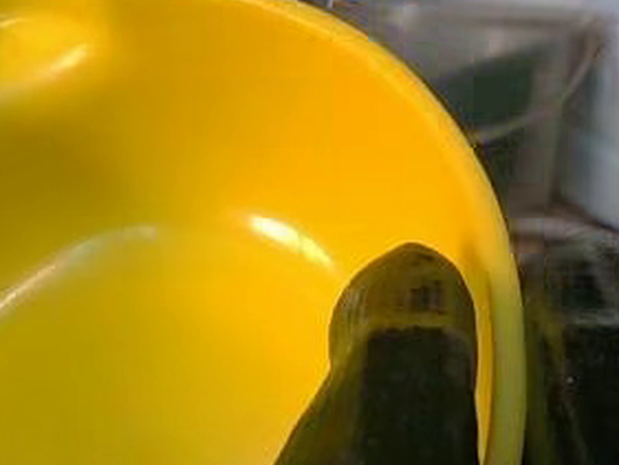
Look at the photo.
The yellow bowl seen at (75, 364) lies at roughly 15 centimeters from the camera.
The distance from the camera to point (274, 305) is 15 centimeters.
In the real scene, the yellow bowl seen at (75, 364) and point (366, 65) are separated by 8 centimeters, point to point.
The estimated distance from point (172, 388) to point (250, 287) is 2 centimeters.
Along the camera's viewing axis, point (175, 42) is 14 centimeters out.
